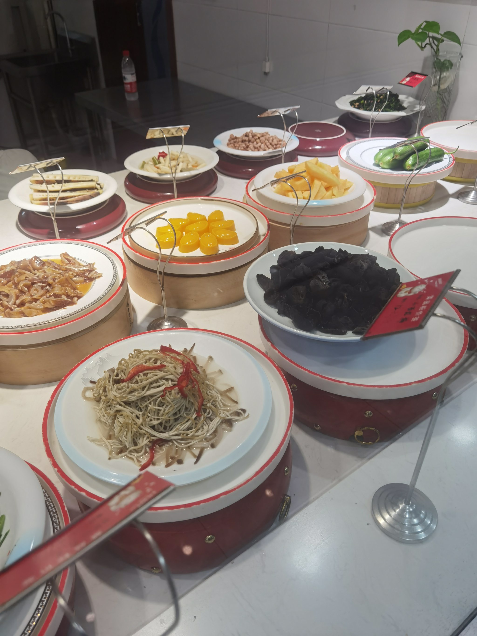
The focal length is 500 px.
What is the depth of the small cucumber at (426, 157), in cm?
137.4
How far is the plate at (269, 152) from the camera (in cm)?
163.7
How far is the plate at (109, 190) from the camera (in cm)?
116.5
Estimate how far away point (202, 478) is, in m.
0.580
